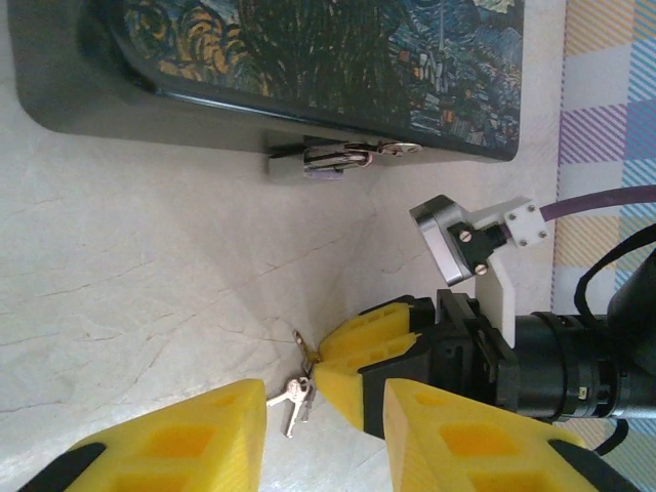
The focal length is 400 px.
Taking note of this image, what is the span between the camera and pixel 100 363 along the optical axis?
0.533 feet

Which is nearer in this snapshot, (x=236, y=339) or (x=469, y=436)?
(x=469, y=436)

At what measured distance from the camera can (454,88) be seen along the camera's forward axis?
184 mm

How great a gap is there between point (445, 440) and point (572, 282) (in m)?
0.751

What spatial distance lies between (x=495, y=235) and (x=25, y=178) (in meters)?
0.195

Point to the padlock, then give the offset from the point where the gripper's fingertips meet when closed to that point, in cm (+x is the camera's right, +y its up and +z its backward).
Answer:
(329, 161), offset (0.3, 7.5, -9.5)

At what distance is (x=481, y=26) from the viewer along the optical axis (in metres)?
0.200

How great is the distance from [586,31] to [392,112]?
704 mm

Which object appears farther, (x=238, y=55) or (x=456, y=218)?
(x=456, y=218)

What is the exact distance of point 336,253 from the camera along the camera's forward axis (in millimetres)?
263

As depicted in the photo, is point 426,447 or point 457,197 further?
point 457,197

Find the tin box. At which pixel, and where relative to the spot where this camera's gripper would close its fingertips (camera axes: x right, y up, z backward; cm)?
(308, 42), offset (-0.5, 9.5, -2.4)

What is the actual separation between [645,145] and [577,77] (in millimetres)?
152

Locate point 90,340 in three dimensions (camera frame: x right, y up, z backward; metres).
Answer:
(-0.092, -0.037, -0.159)

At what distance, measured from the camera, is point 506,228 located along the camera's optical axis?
18.7cm

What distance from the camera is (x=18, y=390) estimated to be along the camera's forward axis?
0.470 feet

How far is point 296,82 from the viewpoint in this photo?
0.376 ft

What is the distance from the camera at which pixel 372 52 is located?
5.49 inches

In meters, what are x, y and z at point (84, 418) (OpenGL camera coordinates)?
(-0.095, -0.069, -0.160)
